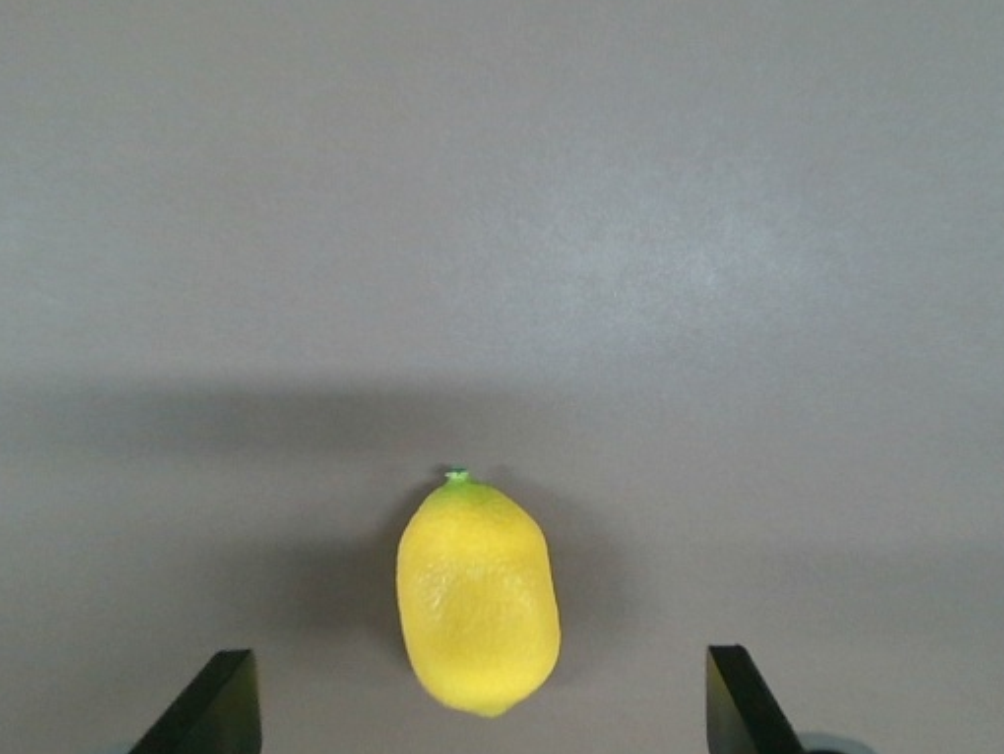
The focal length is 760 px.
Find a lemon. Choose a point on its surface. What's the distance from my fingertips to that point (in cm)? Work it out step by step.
Where the fingertips would meet: pixel (484, 658), depth ≈ 16.4 cm
Lemon: pixel (477, 595), depth ≈ 25.4 cm
Forward = object depth - fingertip depth = 25.4 - 16.4 = 9.0 cm
Right of the fingertips ≈ -0.8 cm
Down from the fingertips ≈ 1.2 cm
Total distance = √(forward² + right² + down²) = √(9.0² + (-0.8)² + 1.2²) = 9.1 cm
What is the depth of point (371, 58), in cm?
30.0
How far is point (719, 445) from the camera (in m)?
0.313
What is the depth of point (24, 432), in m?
0.307
